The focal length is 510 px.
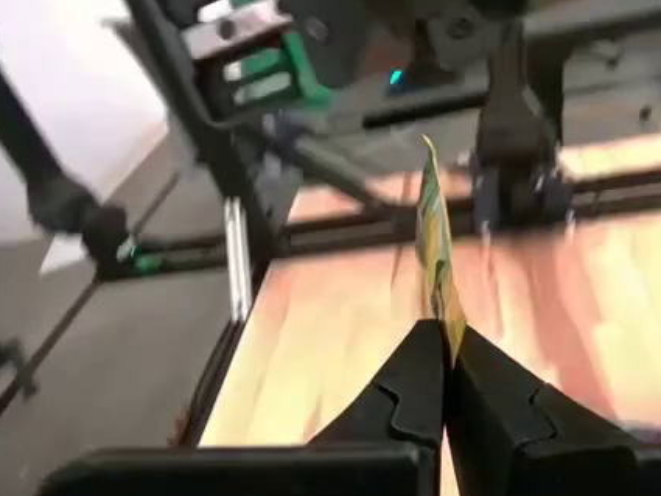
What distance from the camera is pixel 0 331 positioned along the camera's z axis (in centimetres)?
240.4

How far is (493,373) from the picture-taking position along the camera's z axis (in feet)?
0.243

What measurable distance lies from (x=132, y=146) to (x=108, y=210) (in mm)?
2866

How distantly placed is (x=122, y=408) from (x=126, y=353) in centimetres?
27.3

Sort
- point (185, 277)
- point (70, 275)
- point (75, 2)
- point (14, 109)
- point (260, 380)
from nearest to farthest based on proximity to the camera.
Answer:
point (260, 380)
point (14, 109)
point (185, 277)
point (70, 275)
point (75, 2)

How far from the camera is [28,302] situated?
8.348 feet

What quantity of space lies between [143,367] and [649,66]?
295.7 cm

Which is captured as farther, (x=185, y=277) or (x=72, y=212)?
(x=185, y=277)

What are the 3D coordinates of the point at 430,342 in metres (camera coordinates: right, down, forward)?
(0.018, 0.017, 0.089)

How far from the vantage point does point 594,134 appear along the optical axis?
221.1cm

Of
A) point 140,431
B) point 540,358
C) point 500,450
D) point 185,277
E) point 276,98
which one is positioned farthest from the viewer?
point 140,431

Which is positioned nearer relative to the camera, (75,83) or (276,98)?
(276,98)

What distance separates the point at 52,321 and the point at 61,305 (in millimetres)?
103

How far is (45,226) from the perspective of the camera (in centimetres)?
75.3

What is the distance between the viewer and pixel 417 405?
0.215ft

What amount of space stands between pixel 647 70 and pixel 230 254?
2854mm

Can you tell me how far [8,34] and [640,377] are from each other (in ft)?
10.449

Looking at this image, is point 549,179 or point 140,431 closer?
point 549,179

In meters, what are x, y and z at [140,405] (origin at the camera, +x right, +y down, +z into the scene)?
(-0.633, 0.534, 1.795)

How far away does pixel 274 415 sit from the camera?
523mm

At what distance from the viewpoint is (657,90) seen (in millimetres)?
2371

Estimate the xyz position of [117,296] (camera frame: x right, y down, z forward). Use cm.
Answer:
(-92.7, 21.5, 236.5)

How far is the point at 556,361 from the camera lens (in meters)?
0.462
